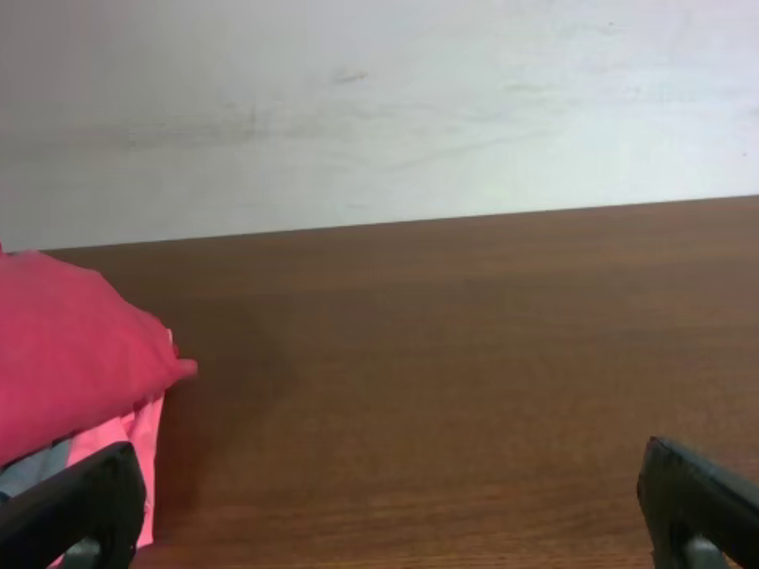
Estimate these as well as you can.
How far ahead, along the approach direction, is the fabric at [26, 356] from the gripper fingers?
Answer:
The fingertips would come level with the fabric at [26, 356] after a forward move of 0.128 metres.
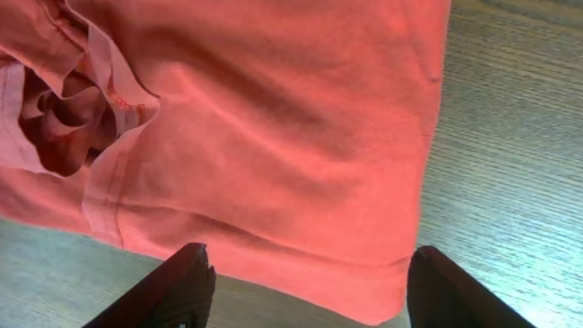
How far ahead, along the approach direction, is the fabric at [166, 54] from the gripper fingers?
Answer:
The fingertips would come level with the fabric at [166, 54] after a forward move of 0.127 metres.
